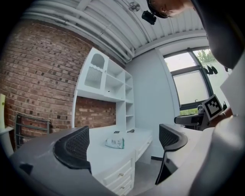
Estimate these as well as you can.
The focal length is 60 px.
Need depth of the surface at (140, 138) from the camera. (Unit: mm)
587

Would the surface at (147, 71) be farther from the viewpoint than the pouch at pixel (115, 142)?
yes

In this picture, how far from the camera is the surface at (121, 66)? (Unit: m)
1.629

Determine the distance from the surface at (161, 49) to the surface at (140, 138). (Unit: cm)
205.1

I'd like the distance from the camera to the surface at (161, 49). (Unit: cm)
113.9

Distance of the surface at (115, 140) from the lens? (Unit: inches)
20.3

